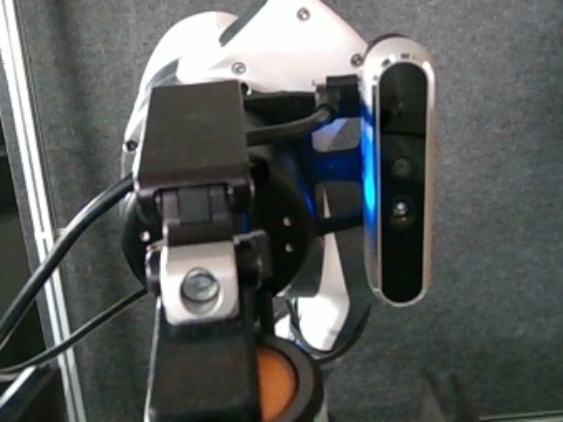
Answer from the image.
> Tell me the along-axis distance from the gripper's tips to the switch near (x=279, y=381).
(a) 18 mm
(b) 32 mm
(a) 18 mm
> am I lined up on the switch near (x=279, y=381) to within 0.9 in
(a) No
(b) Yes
(b) Yes
